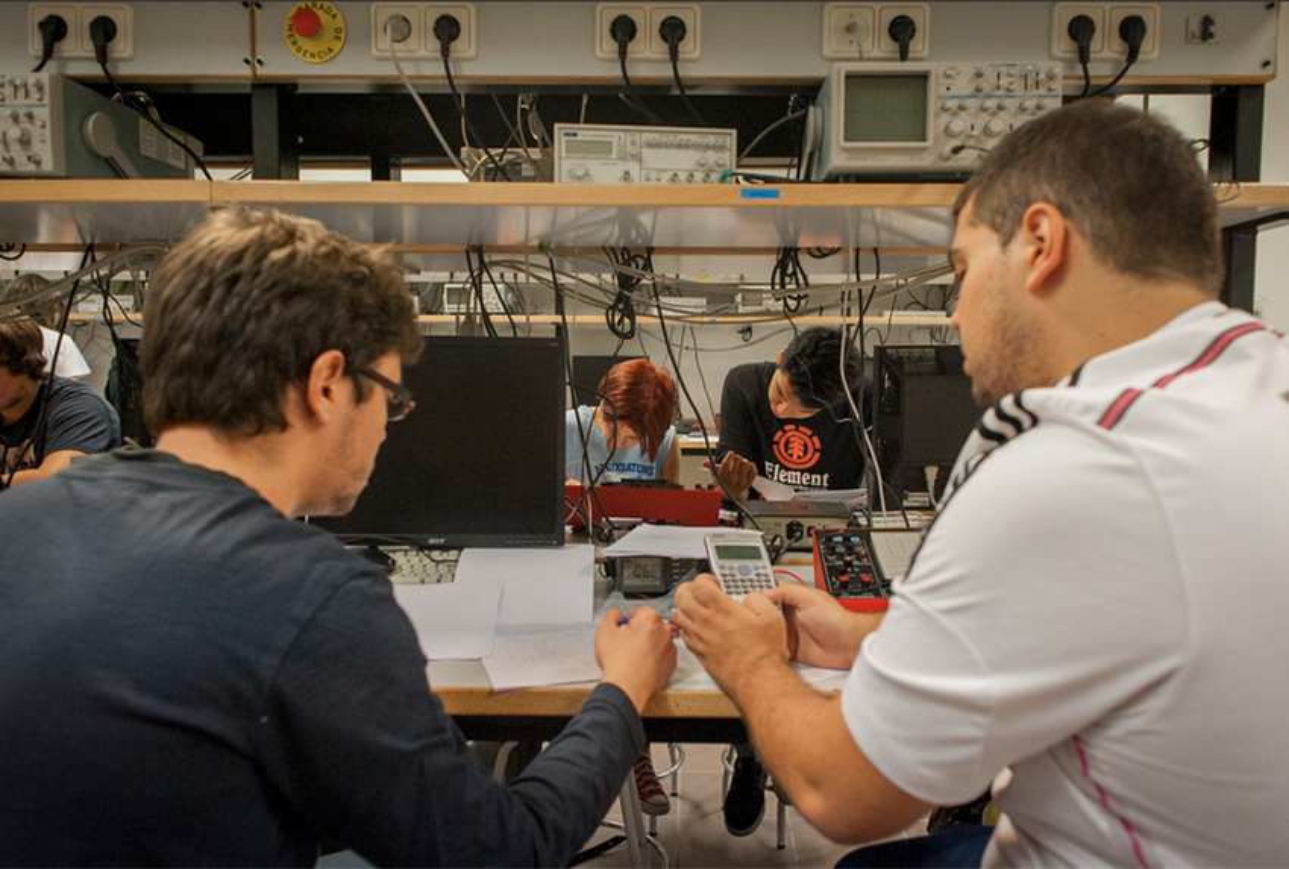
As seen in the photo, which lies farther from the camera: the white paper sheet at (669,540) or the spot at pixel (12,574)?
A: the white paper sheet at (669,540) B: the spot at pixel (12,574)
Answer:
A: the white paper sheet at (669,540)
The digital timer — depth?
A: 5.0 feet B: 2.6 feet
Answer:
A: 5.0 feet
Which one is more in the foreground, the spot at pixel (1086,290) or the red electronic device at (646,504)?
A: the red electronic device at (646,504) B: the spot at pixel (1086,290)
Answer:
B: the spot at pixel (1086,290)
Give me the depth of the spot at pixel (1066,417).
A: 13.9 feet B: 8.2 feet C: 2.9 feet D: 4.9 feet
Answer:
C: 2.9 feet
Estimate the true distance between the computer monitor at (470,449) and the spot at pixel (1066,417).
A: 3.4 feet B: 7.0 feet C: 1.6 feet D: 14.4 feet
Answer:
A: 3.4 feet
Which lies at the greater depth: the spot at pixel (987,736) or the computer monitor at (470,449)?
A: the spot at pixel (987,736) B: the computer monitor at (470,449)
Answer:
B: the computer monitor at (470,449)
Between the white paper sheet at (669,540) and the digital timer at (651,572), how far is it?
A: 0.2 feet B: 0.1 feet C: 0.4 feet D: 0.9 feet
Answer:
C: 0.4 feet
